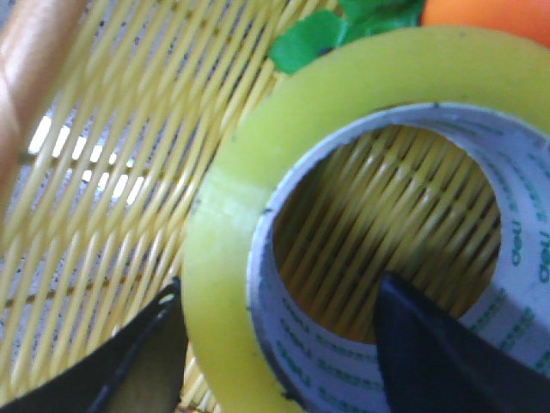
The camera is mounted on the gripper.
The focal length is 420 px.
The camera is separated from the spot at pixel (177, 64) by 12 centimetres.
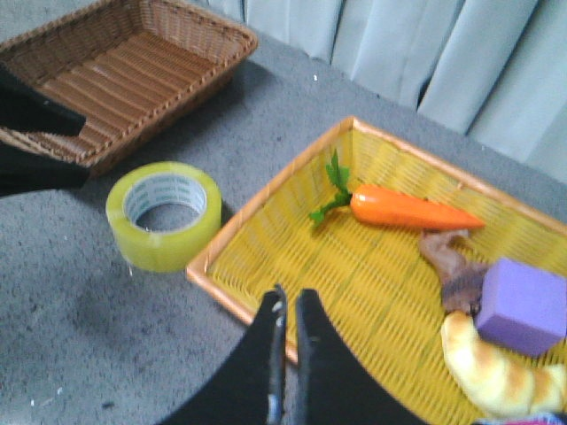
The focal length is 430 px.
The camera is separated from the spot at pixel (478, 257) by 48 centimetres.
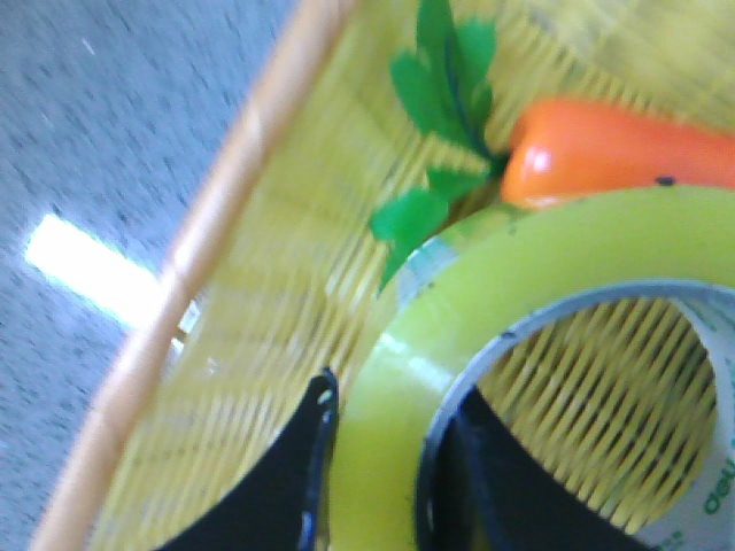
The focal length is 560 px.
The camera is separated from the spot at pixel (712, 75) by 19 centimetres.
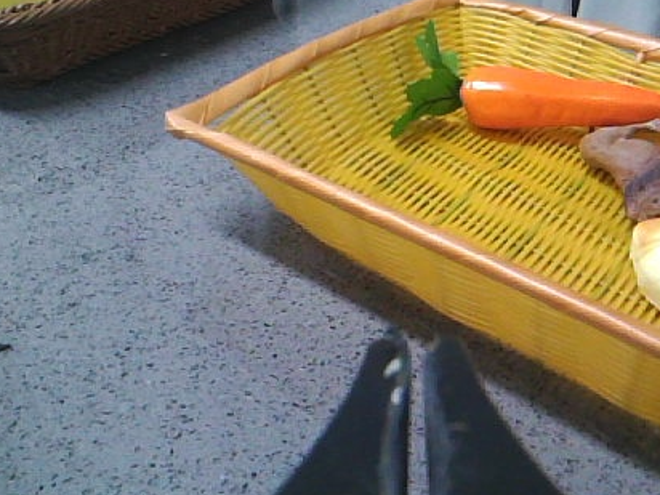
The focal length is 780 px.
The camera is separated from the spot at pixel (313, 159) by 45 centimetres.
